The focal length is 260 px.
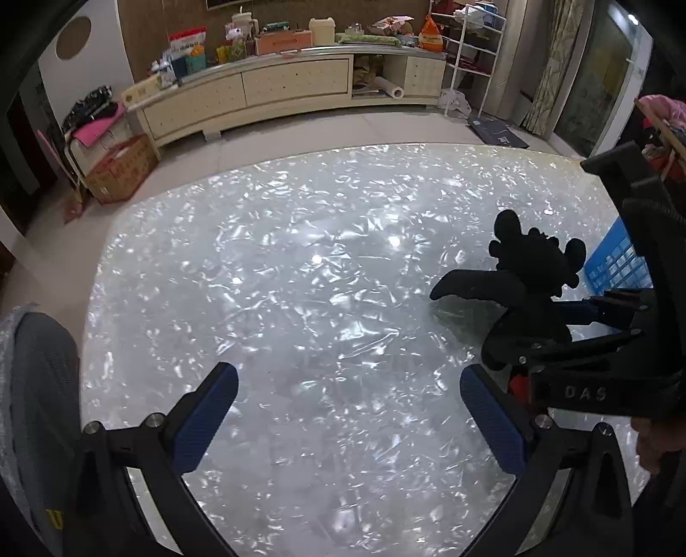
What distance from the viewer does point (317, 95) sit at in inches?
44.43

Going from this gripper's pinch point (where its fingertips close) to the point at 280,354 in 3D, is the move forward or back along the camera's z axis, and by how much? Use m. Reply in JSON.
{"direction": "forward", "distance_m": 0.049}

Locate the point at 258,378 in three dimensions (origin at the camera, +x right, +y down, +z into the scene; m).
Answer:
(-0.062, 0.065, 0.170)

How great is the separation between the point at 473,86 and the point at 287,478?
219.5cm

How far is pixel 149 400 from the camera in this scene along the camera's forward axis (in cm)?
15.1

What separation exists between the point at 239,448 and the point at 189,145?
5.097ft

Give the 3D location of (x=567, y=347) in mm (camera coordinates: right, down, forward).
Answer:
(128, 36, 109)

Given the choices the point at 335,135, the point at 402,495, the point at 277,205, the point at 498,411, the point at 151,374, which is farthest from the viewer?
the point at 335,135

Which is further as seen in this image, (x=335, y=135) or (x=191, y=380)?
(x=335, y=135)

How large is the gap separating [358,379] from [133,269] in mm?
251

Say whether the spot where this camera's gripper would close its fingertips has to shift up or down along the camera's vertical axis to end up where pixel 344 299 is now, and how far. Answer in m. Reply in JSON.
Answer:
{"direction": "up", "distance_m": 0.025}

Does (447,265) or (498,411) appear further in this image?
(447,265)

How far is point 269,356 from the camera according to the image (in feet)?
0.59

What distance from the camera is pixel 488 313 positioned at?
200 millimetres

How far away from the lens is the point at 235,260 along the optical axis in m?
0.22

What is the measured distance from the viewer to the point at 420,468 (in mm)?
140

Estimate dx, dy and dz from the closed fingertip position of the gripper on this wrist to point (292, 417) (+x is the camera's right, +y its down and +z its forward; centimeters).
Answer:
(-3.6, 5.3, 2.8)

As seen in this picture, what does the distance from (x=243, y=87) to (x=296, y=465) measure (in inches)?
56.71

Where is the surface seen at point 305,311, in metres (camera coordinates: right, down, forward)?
(-0.031, 0.019, 0.197)

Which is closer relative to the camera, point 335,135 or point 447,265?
point 447,265

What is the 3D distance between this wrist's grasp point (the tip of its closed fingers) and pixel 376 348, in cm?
5.9

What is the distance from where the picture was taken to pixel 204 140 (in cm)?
113.2

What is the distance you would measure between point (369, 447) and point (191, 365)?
0.472 feet

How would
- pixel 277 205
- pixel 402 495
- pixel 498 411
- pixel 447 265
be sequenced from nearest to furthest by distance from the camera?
pixel 498 411 → pixel 402 495 → pixel 447 265 → pixel 277 205

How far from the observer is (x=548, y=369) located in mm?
107

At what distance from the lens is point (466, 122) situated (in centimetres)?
132.7

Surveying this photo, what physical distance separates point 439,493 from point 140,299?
299 millimetres
